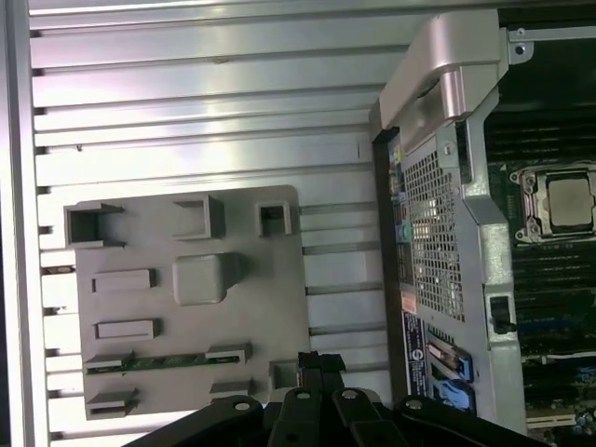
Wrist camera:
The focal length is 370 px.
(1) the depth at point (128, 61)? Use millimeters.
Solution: From the lens, point (128, 61) is about 368 mm away.
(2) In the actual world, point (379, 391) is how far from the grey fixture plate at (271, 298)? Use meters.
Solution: From point (379, 391) to the grey fixture plate at (271, 298) it is 0.141 m.
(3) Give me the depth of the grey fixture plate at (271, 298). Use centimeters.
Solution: Measured from the camera, the grey fixture plate at (271, 298) is 35.5 cm away.
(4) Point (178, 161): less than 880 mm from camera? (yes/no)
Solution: Yes
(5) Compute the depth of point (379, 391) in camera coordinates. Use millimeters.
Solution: The camera sees point (379, 391) at a depth of 361 mm.
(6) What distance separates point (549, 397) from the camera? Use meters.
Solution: The z-distance from the camera to point (549, 397) is 0.341 m.
